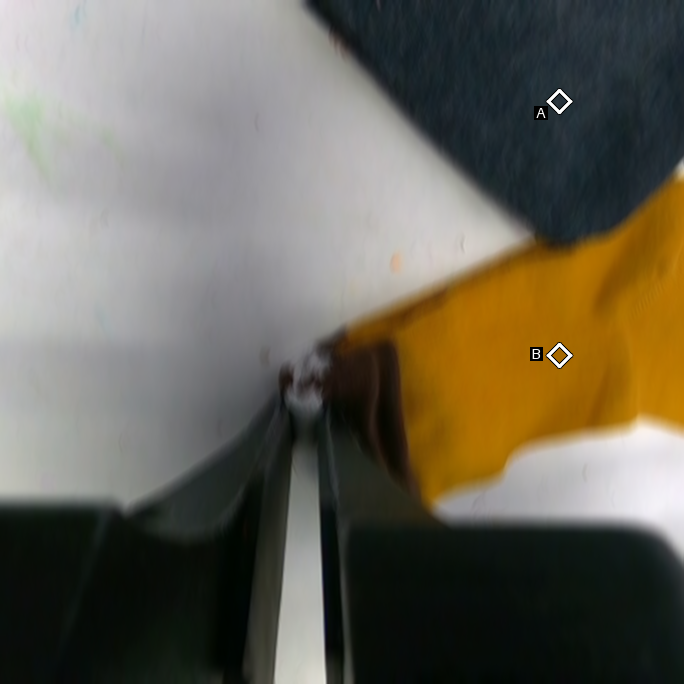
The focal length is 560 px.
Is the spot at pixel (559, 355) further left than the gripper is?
No.
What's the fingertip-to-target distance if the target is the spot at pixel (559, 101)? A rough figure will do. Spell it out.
One hundred five millimetres.
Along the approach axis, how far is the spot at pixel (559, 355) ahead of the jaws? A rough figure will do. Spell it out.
Thirty-eight millimetres.
